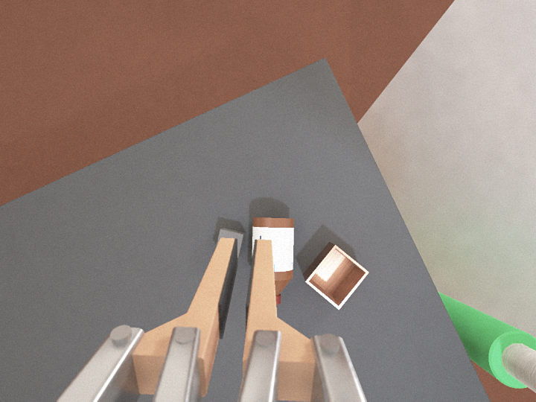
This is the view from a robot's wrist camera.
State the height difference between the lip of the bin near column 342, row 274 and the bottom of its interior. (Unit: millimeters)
approximately 59 millimeters

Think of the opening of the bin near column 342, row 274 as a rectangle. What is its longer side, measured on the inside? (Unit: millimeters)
approximately 66 millimeters

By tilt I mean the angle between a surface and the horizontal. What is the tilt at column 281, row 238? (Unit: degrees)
approximately 24 degrees

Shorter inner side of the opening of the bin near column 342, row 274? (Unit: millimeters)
approximately 58 millimeters

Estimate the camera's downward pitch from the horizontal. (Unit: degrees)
approximately 86 degrees

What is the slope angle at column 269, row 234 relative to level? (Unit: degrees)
approximately 7 degrees

